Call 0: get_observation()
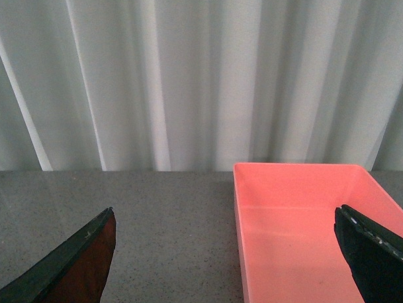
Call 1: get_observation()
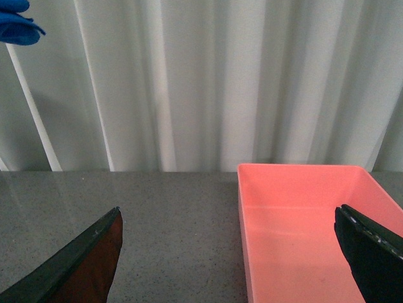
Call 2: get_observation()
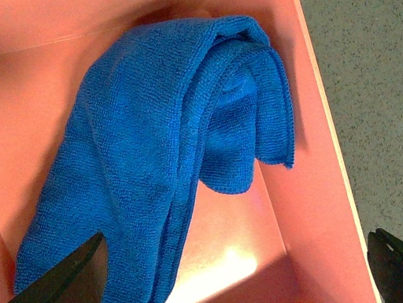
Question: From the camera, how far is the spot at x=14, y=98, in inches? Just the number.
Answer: 9.3

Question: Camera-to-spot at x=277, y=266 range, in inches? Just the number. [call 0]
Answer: 16.7

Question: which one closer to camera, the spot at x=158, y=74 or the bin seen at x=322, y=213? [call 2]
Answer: spot at x=158, y=74

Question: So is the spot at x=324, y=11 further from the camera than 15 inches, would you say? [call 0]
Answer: yes

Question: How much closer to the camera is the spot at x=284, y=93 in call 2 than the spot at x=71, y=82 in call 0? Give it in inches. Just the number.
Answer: 15.5

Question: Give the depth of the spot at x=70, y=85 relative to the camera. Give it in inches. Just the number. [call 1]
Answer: 23.9

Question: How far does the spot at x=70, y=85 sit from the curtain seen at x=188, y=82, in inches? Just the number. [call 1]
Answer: 11.3

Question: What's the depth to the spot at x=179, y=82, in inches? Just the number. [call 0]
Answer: 22.7

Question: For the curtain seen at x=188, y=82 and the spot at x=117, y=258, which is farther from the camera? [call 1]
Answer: curtain seen at x=188, y=82

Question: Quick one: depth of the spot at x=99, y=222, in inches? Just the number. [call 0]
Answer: 3.4

